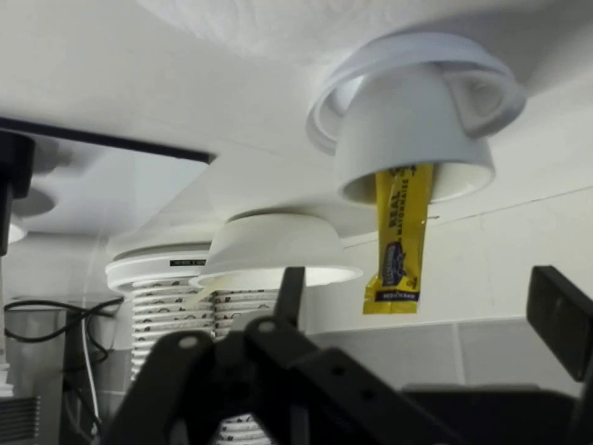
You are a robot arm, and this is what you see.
The estimated distance from the mayonnaise packet at pixel (399,238) to the teacup at pixel (412,124) is 49 millimeters.
The surface at (251,64) lies at a distance from the surface at (416,143) of about 73 millimeters.
The distance from the camera to the surface at (58,37) is 159 millimeters.
The camera is separated from the teacup at pixel (412,124) by 152 millimeters.
